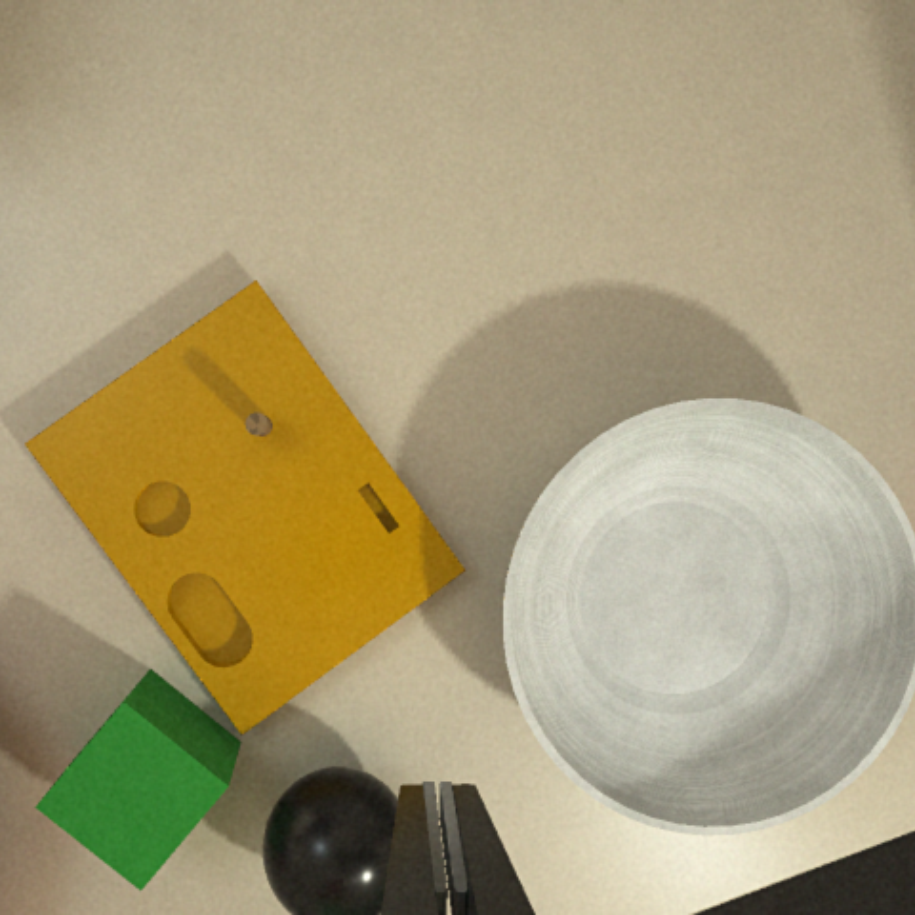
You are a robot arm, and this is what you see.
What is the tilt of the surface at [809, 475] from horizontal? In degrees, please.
50°

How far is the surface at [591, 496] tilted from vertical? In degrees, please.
50°

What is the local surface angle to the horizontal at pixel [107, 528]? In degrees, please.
0°

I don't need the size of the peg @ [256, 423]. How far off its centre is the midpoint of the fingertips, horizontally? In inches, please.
3 inches

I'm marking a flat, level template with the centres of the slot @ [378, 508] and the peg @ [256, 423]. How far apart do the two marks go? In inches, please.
2 inches

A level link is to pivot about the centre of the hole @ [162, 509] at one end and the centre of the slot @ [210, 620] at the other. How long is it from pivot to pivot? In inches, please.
2 inches

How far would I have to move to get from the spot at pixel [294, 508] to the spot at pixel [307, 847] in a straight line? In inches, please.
5 inches

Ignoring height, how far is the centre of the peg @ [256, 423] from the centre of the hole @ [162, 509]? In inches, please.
2 inches

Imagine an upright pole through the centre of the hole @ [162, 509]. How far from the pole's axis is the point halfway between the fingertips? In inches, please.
4 inches

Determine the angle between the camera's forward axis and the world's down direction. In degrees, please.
9°

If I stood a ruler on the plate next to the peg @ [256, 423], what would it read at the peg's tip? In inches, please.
1 inch

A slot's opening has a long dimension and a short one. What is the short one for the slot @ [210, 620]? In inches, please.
1 inch

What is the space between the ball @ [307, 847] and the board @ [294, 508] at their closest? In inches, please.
1 inch

